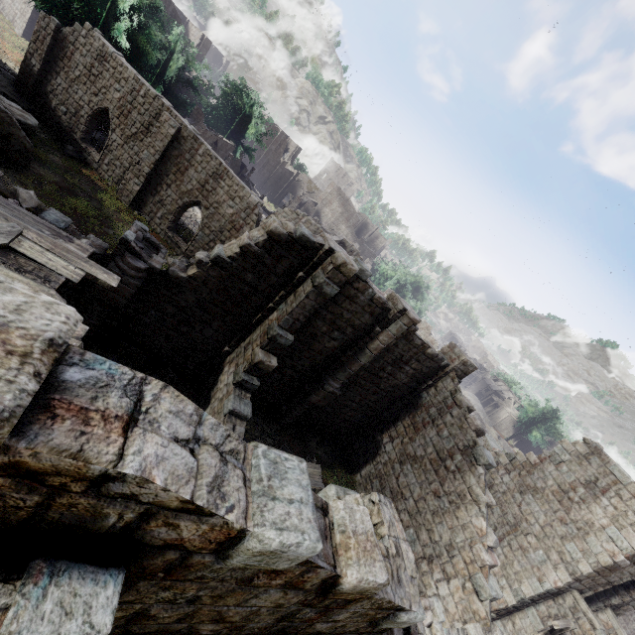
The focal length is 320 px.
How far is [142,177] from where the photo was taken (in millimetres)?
20297

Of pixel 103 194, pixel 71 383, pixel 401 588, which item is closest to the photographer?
pixel 71 383

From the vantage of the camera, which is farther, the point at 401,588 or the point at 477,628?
the point at 477,628

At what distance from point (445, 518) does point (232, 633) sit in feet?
39.1

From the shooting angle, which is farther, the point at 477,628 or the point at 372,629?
the point at 477,628

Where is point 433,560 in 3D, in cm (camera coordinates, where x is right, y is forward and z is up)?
(448, 1230, -940)

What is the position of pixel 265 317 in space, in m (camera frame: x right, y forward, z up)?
(-1.99, 12.15, -0.02)

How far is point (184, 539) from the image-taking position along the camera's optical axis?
6.56 feet

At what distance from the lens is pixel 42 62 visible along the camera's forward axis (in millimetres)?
20031

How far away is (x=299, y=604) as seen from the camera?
10.8 feet

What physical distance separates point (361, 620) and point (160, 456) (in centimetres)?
443

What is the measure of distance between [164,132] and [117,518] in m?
23.1

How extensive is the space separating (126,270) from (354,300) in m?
7.97

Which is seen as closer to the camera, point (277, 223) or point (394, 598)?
point (394, 598)

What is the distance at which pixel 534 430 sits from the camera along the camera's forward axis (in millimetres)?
69875

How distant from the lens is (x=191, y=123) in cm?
3356

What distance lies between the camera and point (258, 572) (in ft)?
8.43

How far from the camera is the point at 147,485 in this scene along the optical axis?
1595 millimetres

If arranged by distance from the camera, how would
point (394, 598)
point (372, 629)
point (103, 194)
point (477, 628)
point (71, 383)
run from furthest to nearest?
1. point (103, 194)
2. point (477, 628)
3. point (372, 629)
4. point (394, 598)
5. point (71, 383)

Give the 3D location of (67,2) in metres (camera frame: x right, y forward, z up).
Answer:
(-18.26, 23.23, 23.05)

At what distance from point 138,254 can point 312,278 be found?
555cm

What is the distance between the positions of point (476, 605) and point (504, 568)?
16.1 feet

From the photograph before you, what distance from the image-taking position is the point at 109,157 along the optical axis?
20.9 m
